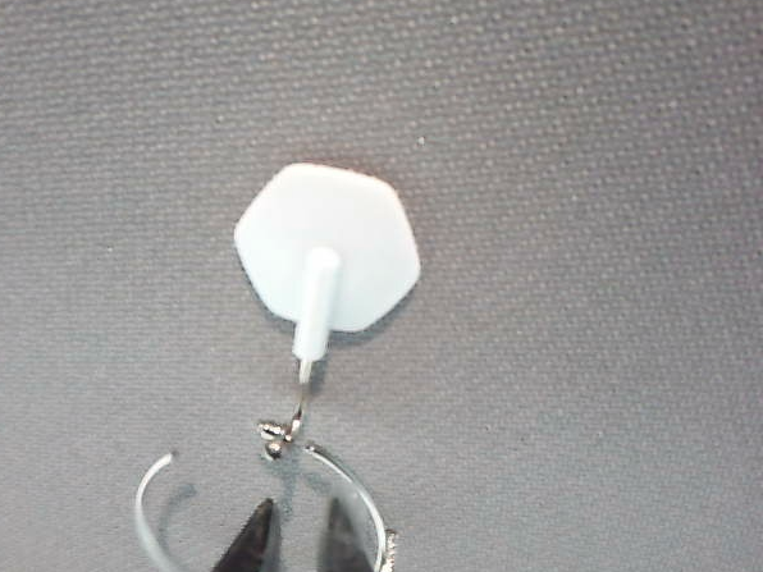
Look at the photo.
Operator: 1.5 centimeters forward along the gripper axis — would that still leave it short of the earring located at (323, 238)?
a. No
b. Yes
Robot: b. Yes
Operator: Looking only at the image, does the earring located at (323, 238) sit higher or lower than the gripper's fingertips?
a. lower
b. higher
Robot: b. higher
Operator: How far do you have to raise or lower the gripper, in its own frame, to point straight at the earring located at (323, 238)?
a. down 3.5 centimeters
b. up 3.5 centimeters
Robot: b. up 3.5 centimeters
